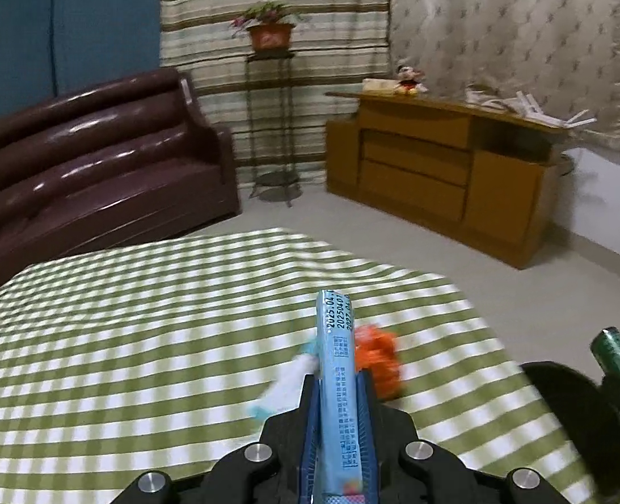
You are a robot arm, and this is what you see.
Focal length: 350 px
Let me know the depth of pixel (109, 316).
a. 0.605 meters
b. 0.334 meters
b
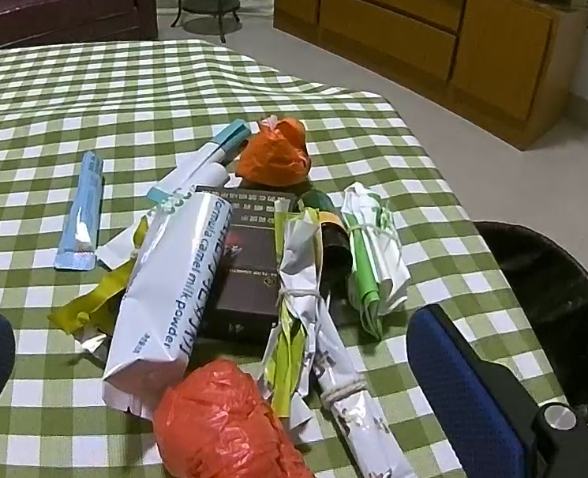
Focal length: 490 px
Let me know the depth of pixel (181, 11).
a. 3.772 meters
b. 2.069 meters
b
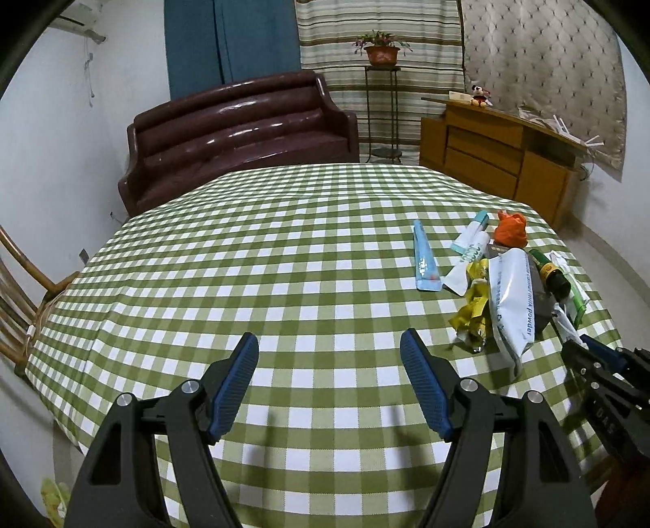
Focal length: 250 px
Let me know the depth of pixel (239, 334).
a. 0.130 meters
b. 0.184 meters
b
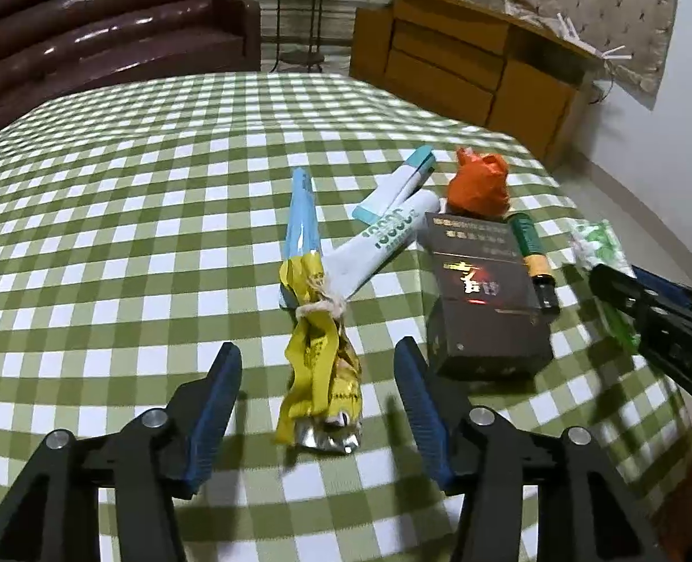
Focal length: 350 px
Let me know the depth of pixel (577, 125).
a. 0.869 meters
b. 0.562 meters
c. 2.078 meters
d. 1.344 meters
d
